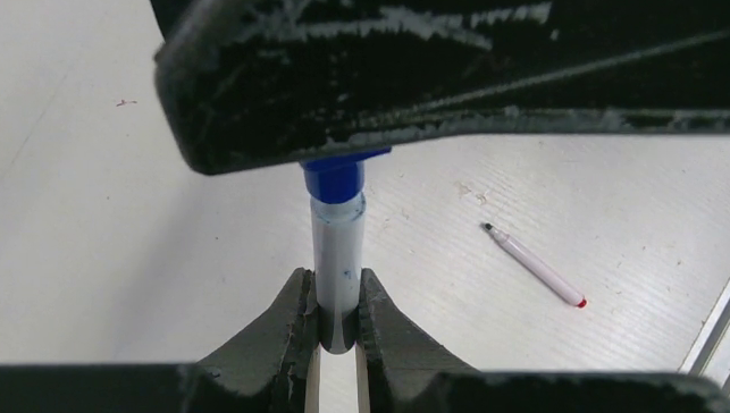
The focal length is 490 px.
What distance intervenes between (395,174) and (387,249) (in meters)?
0.048

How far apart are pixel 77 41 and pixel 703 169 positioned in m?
0.417

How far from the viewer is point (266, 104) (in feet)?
0.172

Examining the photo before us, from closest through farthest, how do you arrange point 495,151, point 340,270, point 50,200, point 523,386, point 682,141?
point 523,386 < point 340,270 < point 50,200 < point 495,151 < point 682,141

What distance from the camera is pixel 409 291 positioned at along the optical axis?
0.316 meters

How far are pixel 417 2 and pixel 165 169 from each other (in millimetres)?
275

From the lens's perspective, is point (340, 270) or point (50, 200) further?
point (50, 200)

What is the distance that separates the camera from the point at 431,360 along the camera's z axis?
0.264 feet

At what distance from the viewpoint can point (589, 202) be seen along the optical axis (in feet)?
1.105

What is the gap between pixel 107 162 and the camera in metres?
0.285

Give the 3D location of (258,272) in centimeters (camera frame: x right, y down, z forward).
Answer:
(-6.6, 4.1, 30.0)

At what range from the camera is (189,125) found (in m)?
0.053

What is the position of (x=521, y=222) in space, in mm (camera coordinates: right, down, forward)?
(103, 11, 329)

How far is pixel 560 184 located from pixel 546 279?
0.064 metres

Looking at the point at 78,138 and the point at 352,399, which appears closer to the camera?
the point at 78,138

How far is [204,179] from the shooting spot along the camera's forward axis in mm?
295

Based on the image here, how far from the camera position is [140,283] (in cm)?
28.9

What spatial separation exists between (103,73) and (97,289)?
128 mm

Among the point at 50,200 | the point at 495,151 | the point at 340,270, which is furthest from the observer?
the point at 495,151

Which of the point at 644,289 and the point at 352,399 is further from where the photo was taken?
the point at 644,289

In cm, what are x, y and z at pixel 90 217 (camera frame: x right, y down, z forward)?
(-16.3, 0.6, 28.4)

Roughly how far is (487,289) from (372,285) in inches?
8.47

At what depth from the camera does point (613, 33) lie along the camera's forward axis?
0.050m
